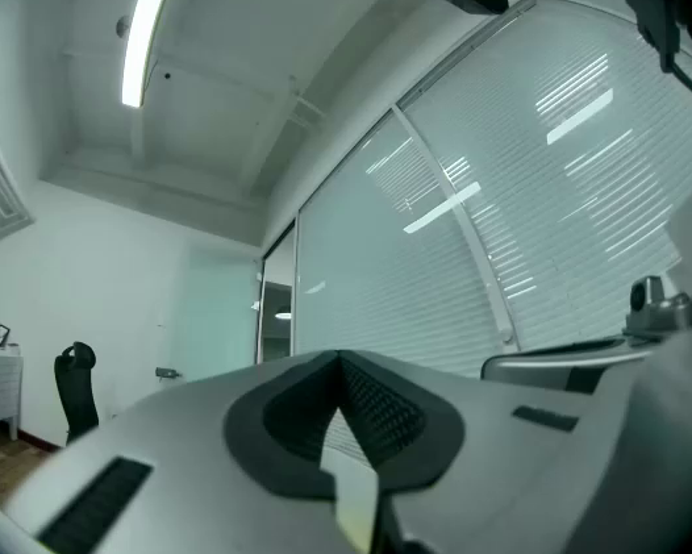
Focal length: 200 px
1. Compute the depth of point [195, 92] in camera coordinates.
1122 mm
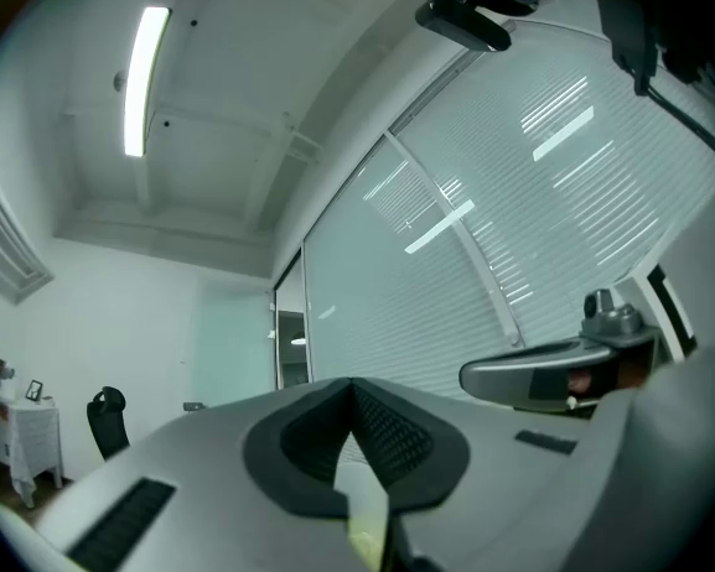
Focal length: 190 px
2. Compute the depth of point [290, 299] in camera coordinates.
2276 mm
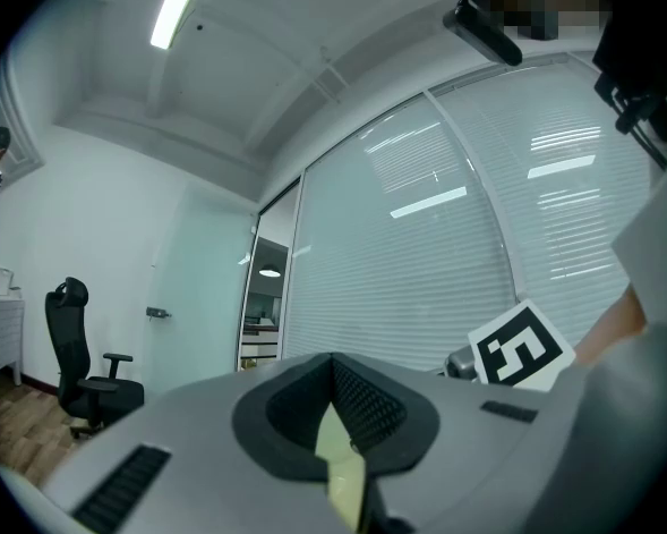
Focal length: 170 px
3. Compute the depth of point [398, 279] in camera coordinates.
589 mm
